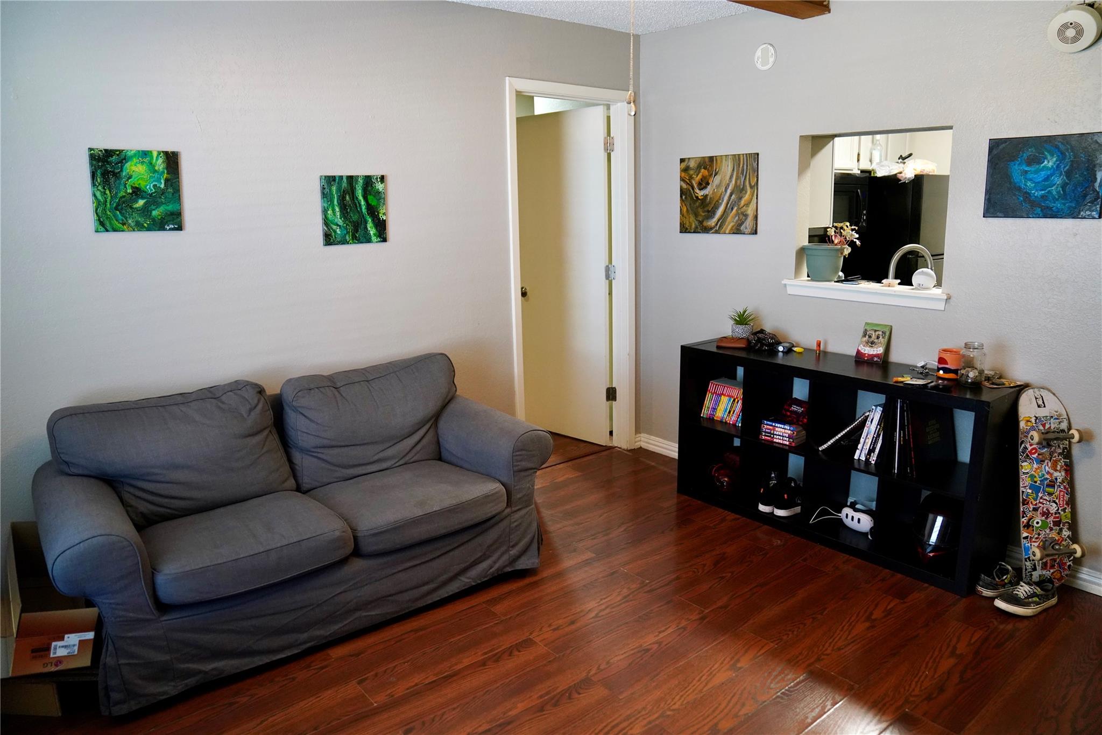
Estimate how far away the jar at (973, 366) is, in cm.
288.4
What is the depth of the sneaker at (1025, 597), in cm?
273.8
